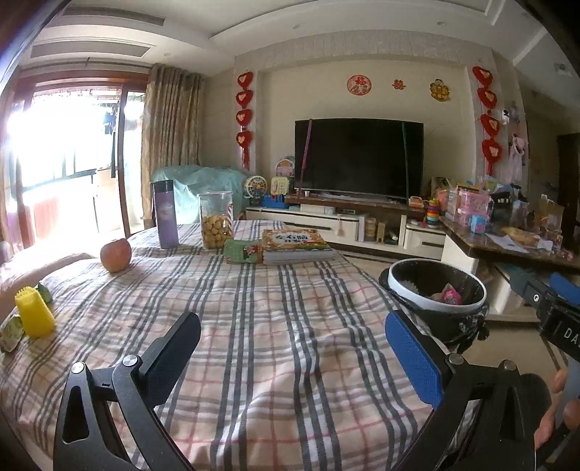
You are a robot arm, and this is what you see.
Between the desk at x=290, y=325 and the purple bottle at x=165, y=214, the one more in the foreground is the desk.
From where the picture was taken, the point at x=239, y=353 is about 9.6 inches away.
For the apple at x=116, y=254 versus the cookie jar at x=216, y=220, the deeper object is the cookie jar.
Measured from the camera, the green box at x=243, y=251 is 19.1 inches away.
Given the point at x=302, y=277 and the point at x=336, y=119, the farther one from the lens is the point at x=336, y=119.
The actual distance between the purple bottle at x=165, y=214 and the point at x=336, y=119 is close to 70.3 inches.
